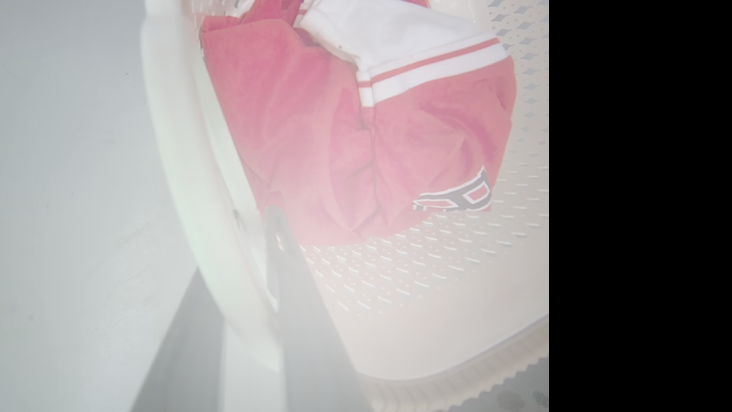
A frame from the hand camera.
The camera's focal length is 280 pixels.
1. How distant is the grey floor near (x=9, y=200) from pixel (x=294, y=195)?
229 millimetres.
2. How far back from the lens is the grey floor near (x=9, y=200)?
209 millimetres.
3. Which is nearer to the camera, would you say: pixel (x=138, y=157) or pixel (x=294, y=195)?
Pixel (x=294, y=195).
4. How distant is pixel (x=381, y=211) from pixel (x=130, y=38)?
224 millimetres.
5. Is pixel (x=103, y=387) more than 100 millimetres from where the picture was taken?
Yes.
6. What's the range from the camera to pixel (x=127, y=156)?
221 millimetres.
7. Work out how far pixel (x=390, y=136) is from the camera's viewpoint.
175 millimetres.
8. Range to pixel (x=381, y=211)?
192 millimetres.
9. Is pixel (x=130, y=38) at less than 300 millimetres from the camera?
Yes.
